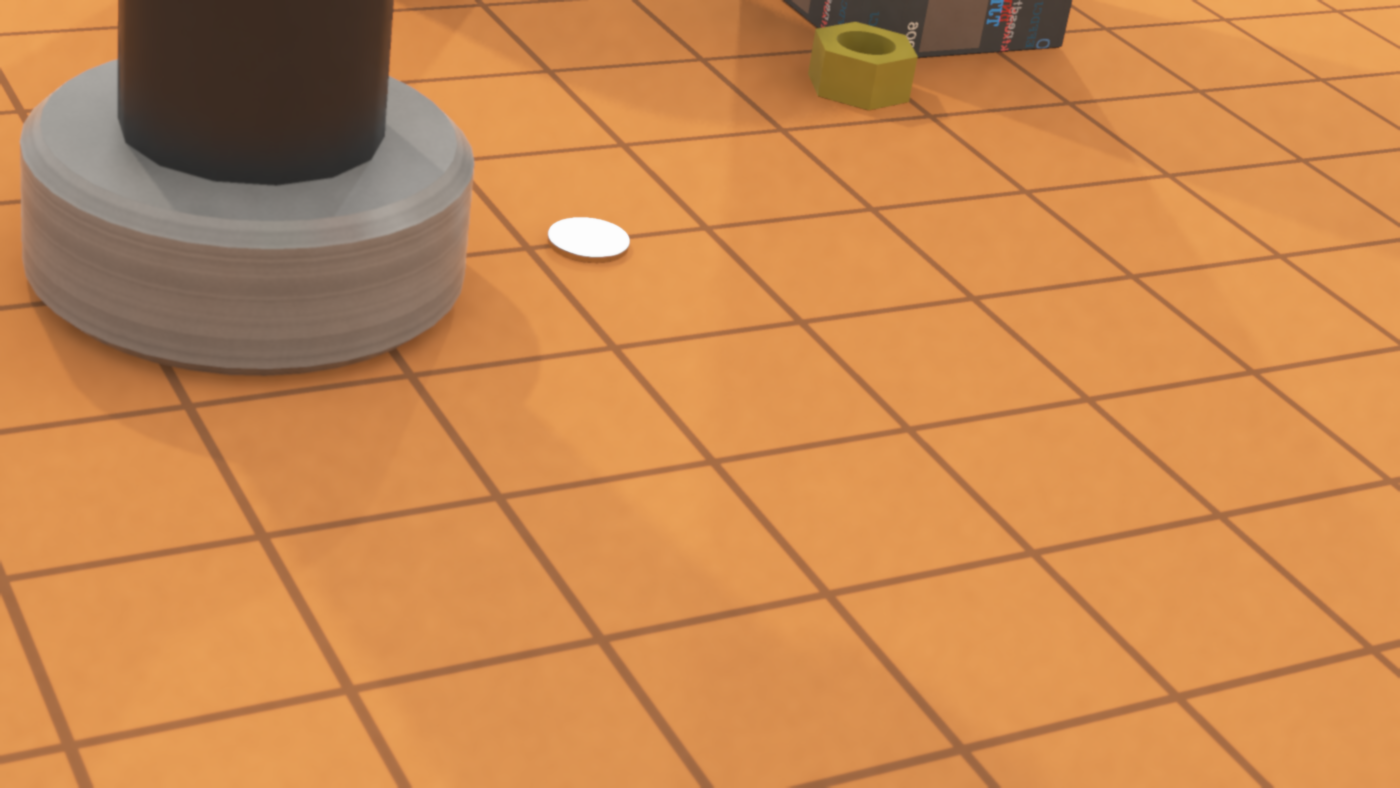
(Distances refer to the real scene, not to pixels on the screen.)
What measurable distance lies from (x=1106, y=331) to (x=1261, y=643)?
117mm

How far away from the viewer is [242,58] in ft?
1.464

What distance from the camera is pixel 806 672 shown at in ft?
1.327

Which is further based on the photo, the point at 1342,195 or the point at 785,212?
the point at 1342,195

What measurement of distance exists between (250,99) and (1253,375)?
23.0 cm

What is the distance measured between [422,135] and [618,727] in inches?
6.27

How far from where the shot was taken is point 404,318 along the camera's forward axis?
1.552 ft

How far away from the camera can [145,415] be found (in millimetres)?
447

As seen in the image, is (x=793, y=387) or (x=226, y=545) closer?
(x=226, y=545)

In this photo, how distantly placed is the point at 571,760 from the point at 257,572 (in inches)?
2.82

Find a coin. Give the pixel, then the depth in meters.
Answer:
(588,240), 0.531 meters

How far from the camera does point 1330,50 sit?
2.331 ft

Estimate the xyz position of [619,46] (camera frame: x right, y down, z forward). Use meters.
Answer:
(-0.022, -0.096, 0.638)

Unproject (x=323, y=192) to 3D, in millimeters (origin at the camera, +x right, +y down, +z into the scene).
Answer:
(-75, -40, 461)

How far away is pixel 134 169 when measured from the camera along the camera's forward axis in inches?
18.07

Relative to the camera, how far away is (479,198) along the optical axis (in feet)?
1.793

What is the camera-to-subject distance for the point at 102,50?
59.1 cm
